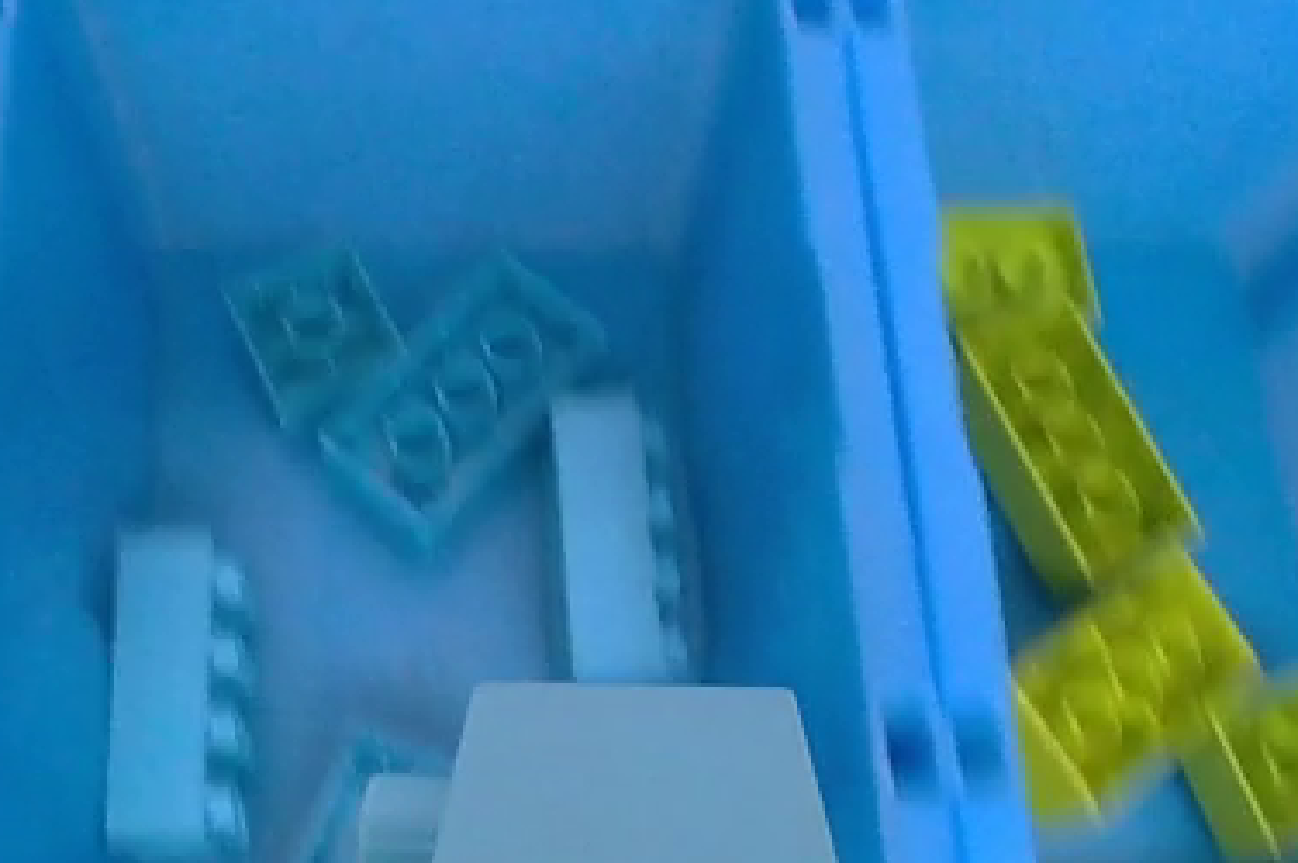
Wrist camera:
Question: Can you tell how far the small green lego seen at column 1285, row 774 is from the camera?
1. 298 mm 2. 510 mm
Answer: 1

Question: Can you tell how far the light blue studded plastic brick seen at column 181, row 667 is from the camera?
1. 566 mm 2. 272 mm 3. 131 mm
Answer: 2

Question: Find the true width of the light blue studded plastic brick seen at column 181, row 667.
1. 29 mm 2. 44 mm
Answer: 1

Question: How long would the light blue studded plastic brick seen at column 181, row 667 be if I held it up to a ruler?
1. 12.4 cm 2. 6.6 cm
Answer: 2

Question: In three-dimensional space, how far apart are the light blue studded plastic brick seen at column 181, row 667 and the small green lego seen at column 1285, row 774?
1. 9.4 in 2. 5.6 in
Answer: 1

